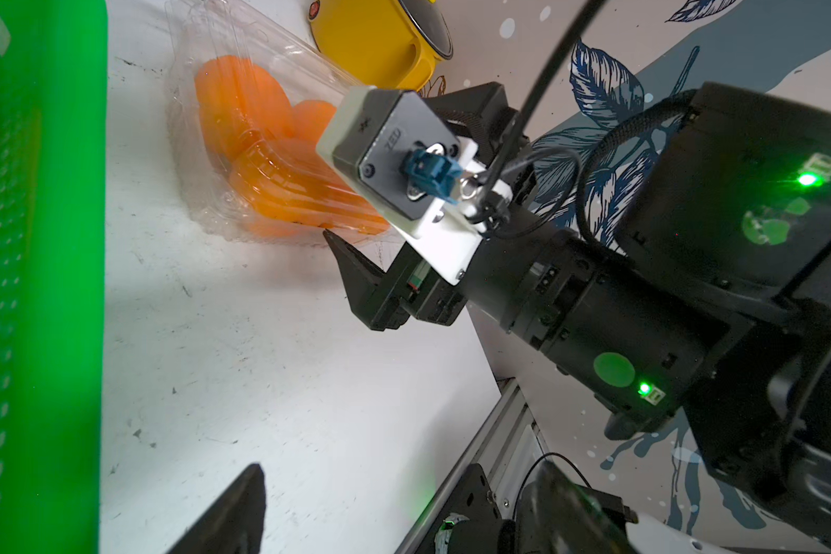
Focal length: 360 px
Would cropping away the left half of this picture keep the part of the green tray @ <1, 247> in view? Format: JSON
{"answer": "no"}

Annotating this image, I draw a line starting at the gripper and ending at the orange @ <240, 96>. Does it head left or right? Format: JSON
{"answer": "left"}

